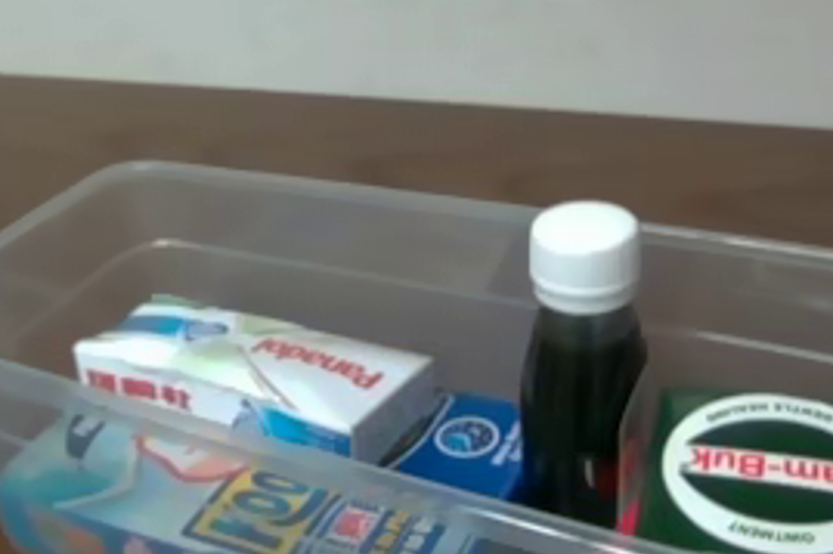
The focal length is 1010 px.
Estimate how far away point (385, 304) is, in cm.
36.3
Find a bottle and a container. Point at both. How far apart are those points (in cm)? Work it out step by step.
Bottle: pixel (586, 341), depth ≈ 27.9 cm
Container: pixel (373, 264), depth ≈ 35.8 cm
Gap in the image plane ≈ 6.2 cm
Depth gap = 35.8 − 27.9 = 7.9 cm
Distance = √(gap in the image plane² + depth gap²) = √(6.2² + 7.9²) = 10.0 cm
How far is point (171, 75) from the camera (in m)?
0.771
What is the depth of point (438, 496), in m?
0.218
